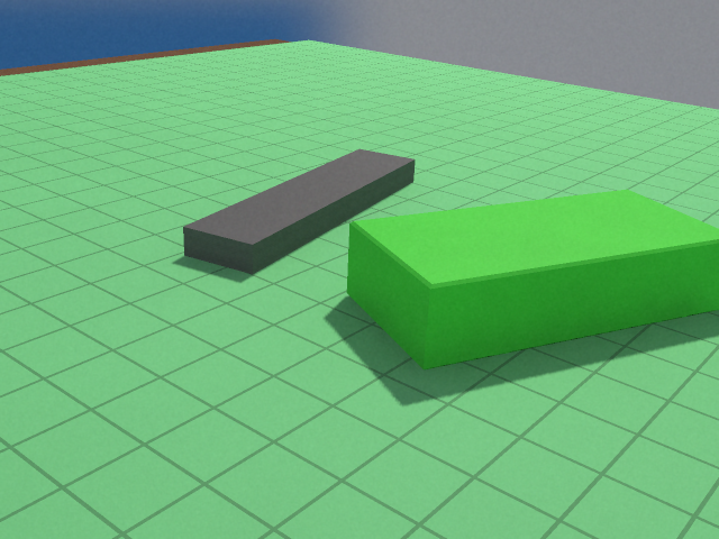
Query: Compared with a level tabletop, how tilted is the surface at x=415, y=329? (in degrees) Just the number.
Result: 90
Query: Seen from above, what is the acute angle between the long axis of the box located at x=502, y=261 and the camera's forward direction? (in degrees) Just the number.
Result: 64
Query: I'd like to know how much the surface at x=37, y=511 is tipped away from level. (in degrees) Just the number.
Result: 0
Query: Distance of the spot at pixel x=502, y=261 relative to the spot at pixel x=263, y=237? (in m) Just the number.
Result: 0.079
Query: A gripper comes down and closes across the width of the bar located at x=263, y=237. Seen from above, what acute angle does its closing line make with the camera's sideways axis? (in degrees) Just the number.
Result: 27
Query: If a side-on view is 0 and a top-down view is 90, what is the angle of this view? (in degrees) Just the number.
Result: 23
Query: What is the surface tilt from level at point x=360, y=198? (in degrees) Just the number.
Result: 90
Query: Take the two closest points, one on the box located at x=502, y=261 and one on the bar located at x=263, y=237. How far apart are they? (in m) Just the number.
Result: 0.031
